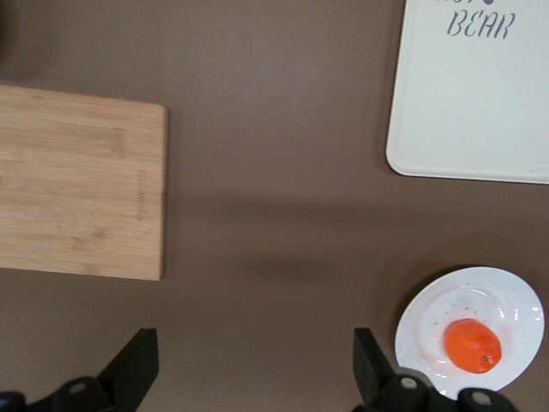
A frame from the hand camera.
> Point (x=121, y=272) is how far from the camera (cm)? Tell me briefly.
Judging by eye, point (x=121, y=272) is 45.9 centimeters from the camera.
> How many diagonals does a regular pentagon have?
A regular pentagon has five diagonals.
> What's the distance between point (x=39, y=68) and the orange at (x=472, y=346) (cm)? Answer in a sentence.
A string stretched from point (x=39, y=68) to the orange at (x=472, y=346) would measure 67.9 centimeters.
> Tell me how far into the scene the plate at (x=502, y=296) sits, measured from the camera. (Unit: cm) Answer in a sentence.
The plate at (x=502, y=296) appears at a camera distance of 49.3 centimeters.
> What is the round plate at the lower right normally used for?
It is normally used for serving or holding food.
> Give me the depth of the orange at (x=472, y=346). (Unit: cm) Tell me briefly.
The orange at (x=472, y=346) is at a depth of 46.5 centimeters.
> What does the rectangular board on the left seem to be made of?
The board seems to be made of wood or bamboo.
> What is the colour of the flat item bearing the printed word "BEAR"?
The flat item is white.
